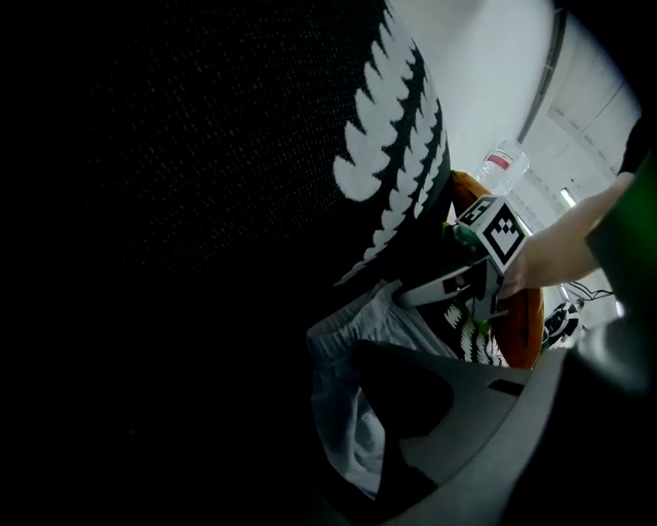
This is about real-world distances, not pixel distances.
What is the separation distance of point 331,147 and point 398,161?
6.9 centimetres

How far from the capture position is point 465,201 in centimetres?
29.8

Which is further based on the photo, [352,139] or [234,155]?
[352,139]

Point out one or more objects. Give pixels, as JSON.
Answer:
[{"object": "waistband", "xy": [350, 323]}]

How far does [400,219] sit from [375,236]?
4.1 centimetres

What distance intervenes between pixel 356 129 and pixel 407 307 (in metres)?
0.202

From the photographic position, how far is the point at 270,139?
48 millimetres

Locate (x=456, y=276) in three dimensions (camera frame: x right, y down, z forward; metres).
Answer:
(0.157, 0.015, 0.159)

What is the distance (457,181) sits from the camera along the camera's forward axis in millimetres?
302

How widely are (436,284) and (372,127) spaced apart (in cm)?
18.1

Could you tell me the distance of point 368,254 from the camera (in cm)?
15.3

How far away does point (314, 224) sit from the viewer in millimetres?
88

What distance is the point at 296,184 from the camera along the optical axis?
0.067m

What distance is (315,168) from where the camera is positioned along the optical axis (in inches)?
2.66

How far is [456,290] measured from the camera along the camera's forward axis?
0.166 metres

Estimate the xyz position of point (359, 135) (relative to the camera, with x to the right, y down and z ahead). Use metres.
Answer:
(0.017, -0.071, 0.070)

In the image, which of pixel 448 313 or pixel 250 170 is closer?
pixel 250 170

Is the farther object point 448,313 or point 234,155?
point 448,313
